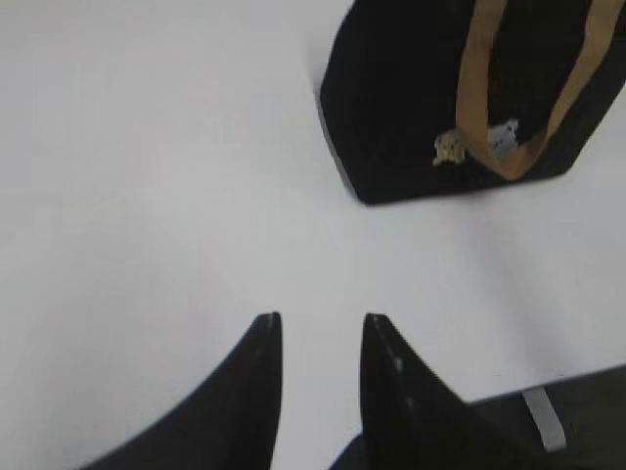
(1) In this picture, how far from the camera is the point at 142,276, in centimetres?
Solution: I'd say 33.6cm.
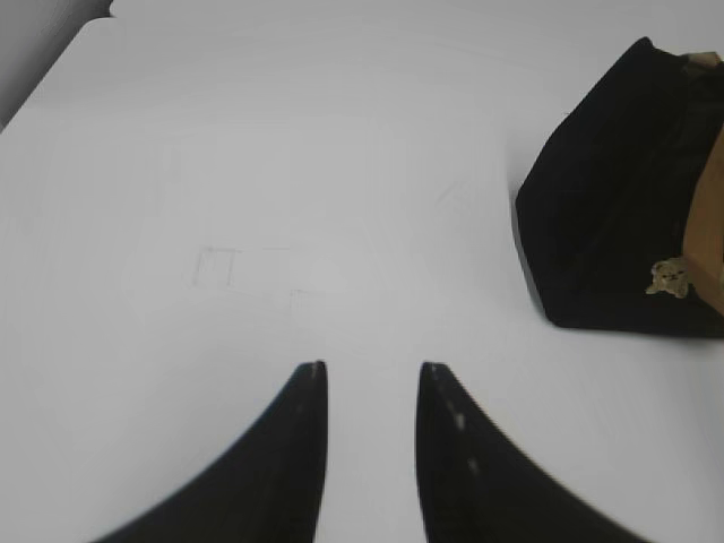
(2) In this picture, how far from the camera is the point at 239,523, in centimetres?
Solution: I'd say 6.4cm.
